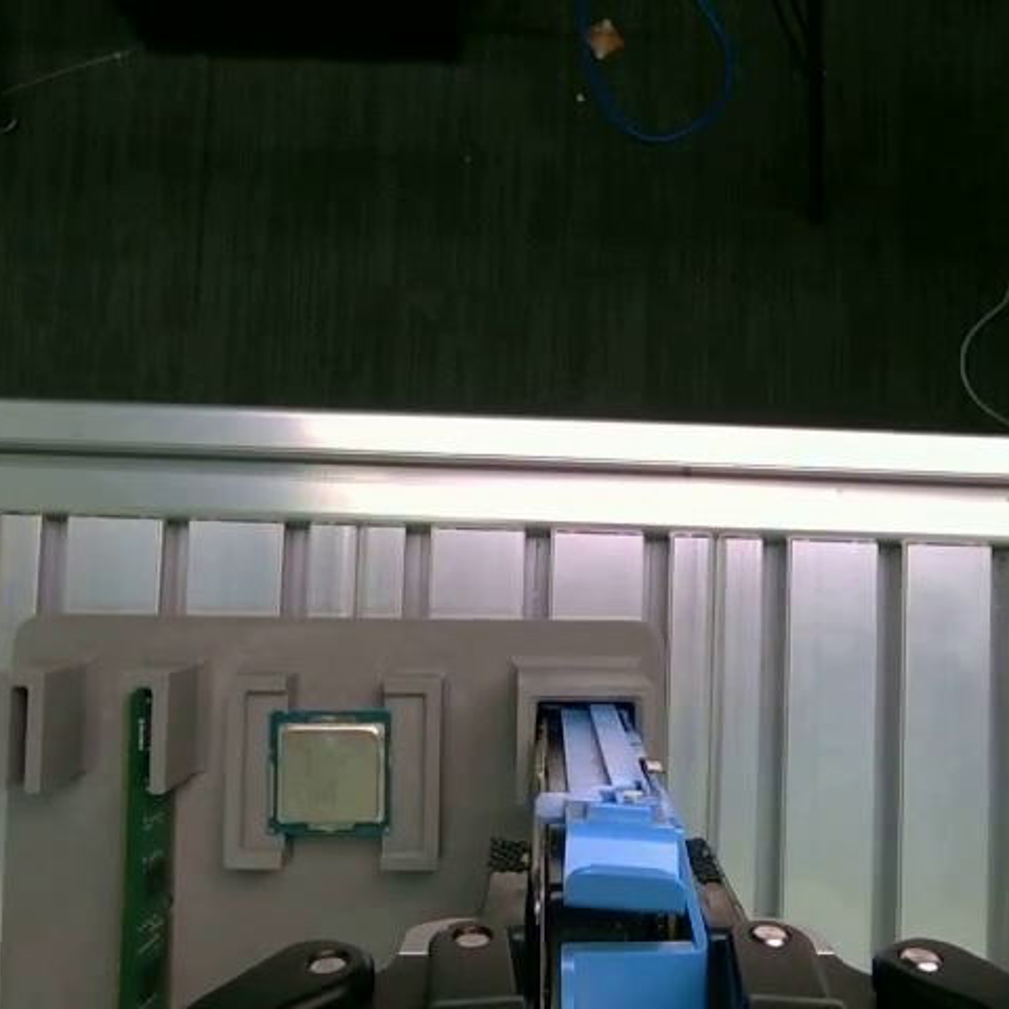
Would the processor chip at (x=331, y=755) make it through a 0.6 in-wide passage? Return a boolean. False
